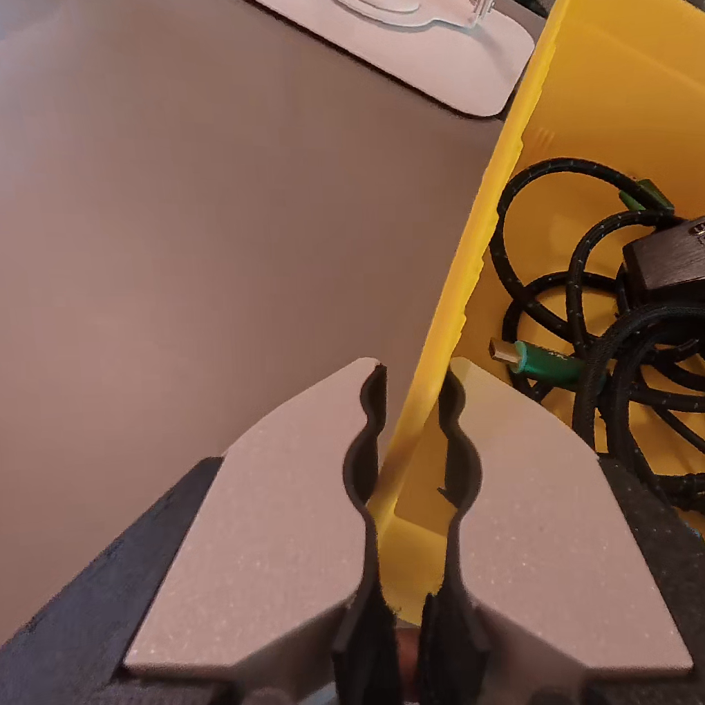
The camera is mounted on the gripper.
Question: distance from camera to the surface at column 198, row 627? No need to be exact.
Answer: 0.07 m

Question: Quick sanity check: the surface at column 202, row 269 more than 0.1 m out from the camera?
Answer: Yes

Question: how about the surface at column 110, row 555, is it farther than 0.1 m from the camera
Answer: No

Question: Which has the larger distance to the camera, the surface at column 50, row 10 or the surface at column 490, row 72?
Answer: The surface at column 490, row 72

